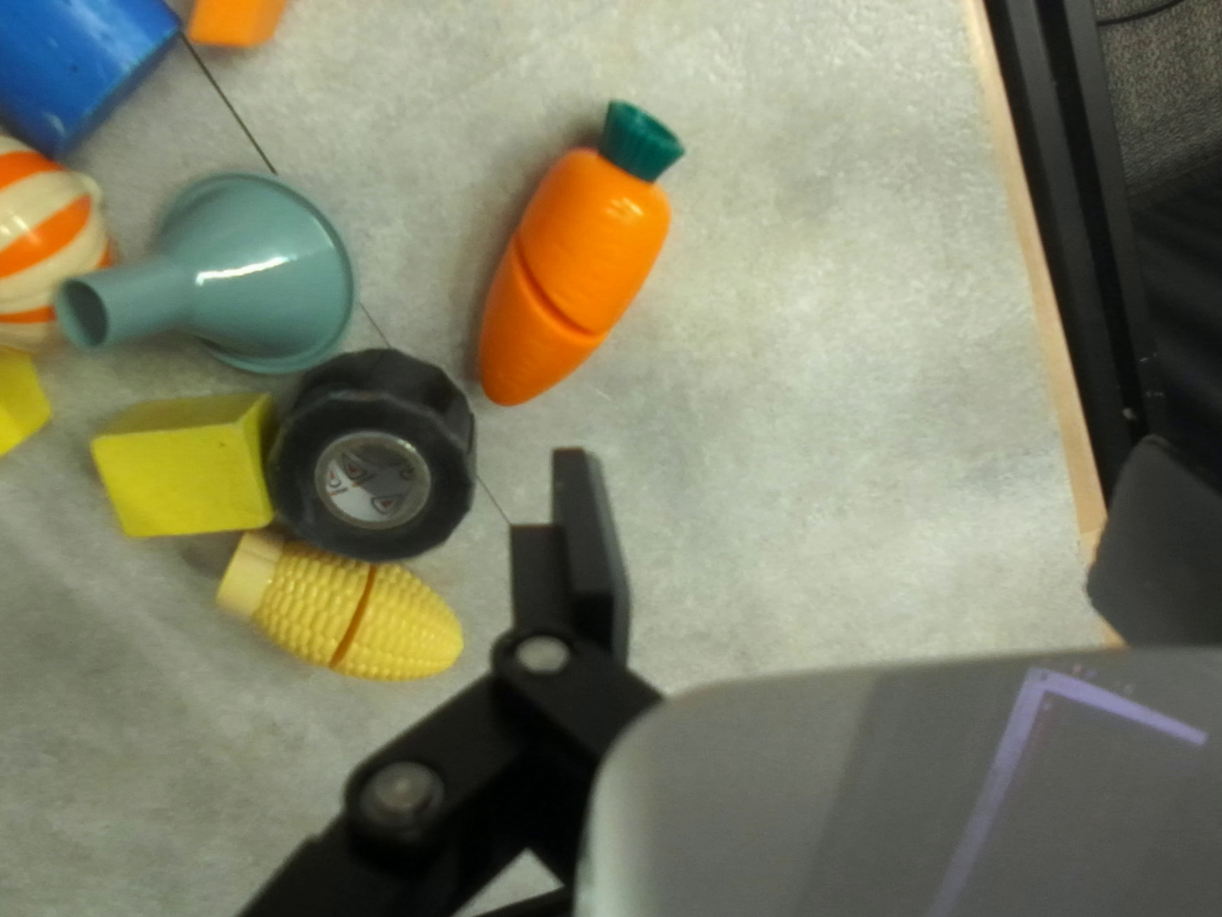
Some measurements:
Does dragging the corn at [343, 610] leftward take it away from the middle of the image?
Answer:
yes
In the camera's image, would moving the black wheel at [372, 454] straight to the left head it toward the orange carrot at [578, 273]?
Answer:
no
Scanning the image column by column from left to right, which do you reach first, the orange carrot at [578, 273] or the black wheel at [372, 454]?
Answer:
the black wheel
